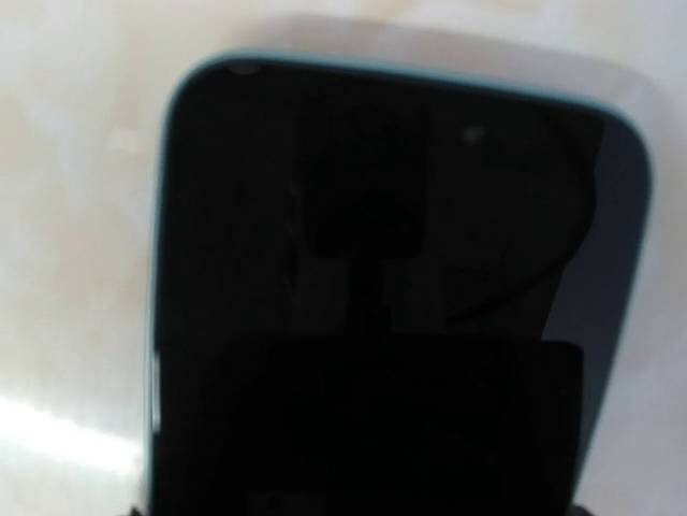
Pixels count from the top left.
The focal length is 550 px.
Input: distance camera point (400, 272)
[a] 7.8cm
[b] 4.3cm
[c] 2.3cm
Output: a
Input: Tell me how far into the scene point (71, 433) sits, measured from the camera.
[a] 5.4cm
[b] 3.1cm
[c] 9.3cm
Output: c
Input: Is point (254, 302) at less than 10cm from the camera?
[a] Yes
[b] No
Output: a
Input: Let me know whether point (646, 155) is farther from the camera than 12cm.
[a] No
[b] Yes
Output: a
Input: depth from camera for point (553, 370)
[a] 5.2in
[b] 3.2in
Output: b
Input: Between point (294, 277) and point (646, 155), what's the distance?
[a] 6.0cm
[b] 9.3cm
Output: a
